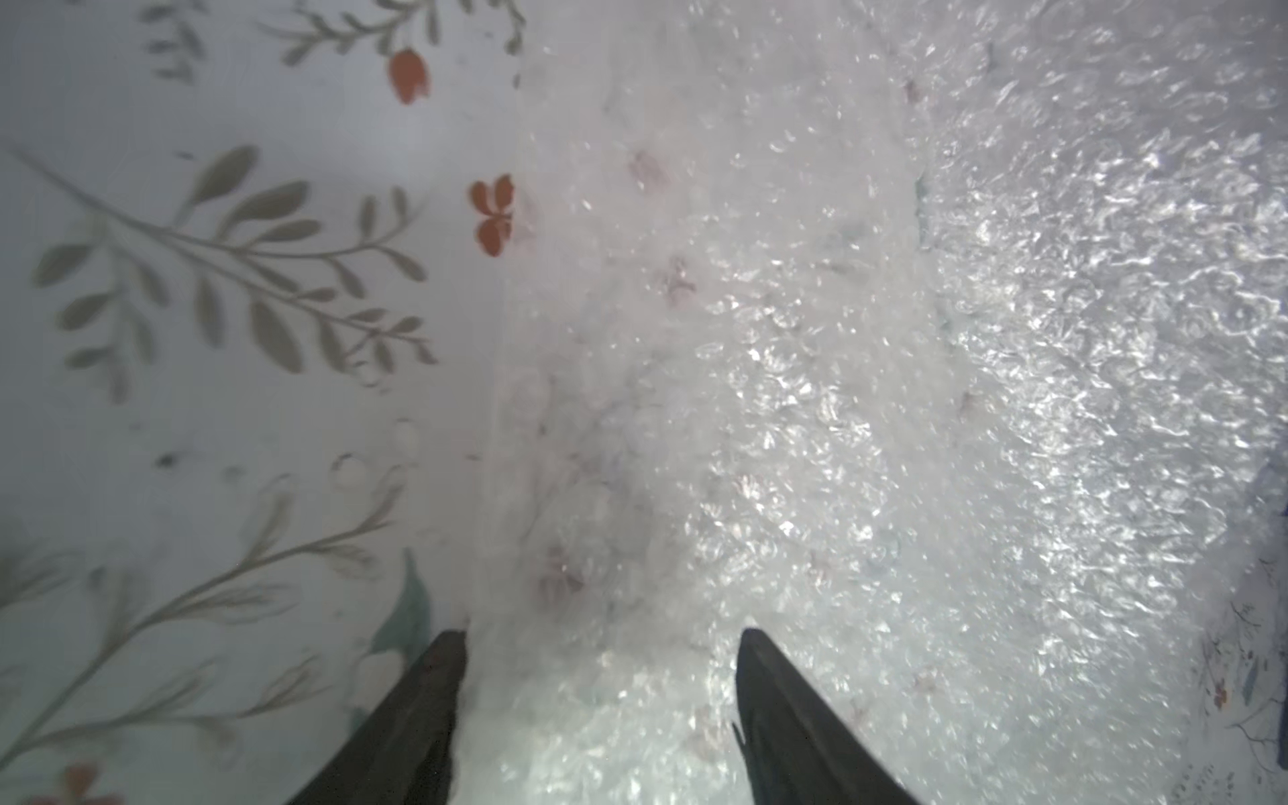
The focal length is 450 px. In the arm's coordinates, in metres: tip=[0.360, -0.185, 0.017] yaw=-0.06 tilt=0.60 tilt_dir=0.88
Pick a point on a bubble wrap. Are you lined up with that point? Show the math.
Bubble wrap: at (892, 409)
Spot straight below the gripper: (606, 637)
Error right in the image ≈ 0.093 m
Error up in the image ≈ 0.048 m
Image right, in the arm's axes = (cos(yaw), sin(yaw)) = (cos(-0.06), sin(-0.06)) = (0.998, -0.060)
Image up, in the arm's axes = (-sin(yaw), cos(yaw)) = (0.060, 0.998)
Move = error right × image right + error up × image up = 0.093 × (0.998, -0.060) + 0.048 × (0.060, 0.998) = (0.096, 0.042) m
Goal = tip + move = (0.360, -0.185) + (0.096, 0.042) = (0.456, -0.143) m
Length of the move = √(0.096² + 0.042²) = 0.105 m
Lined up (within 0.02 m)? 0.105 ≥ 0.02, so no
